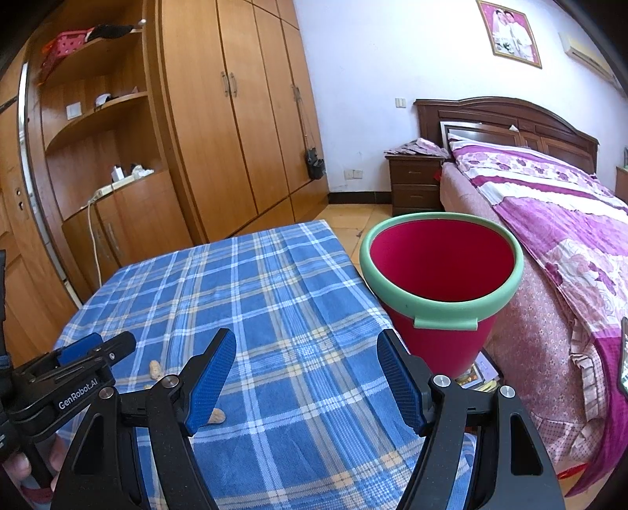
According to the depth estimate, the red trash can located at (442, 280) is 441 millimetres from the camera.
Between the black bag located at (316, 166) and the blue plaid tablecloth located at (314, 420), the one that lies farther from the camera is the black bag.
